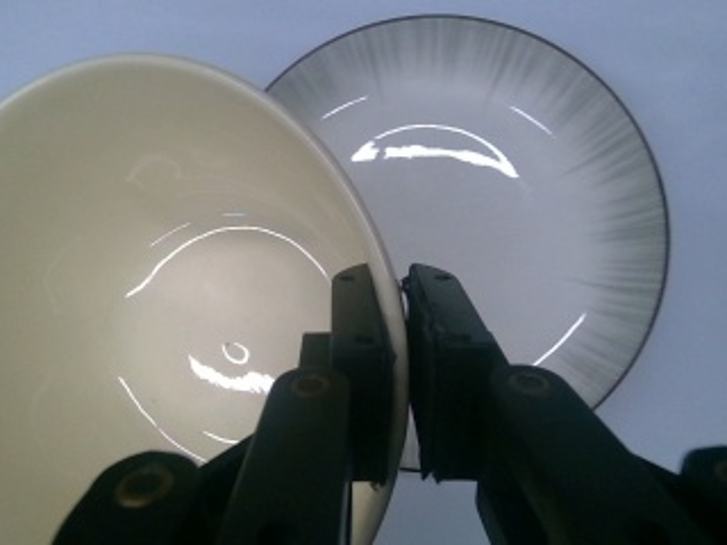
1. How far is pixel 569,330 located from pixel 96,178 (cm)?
~17.9 centimeters
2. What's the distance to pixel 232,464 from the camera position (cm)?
~6.2 centimeters
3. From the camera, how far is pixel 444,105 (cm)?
~21.3 centimeters
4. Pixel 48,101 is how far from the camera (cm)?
~8.5 centimeters
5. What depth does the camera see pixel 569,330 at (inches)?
~8.1 inches
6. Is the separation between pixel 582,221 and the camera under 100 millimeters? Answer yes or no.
no
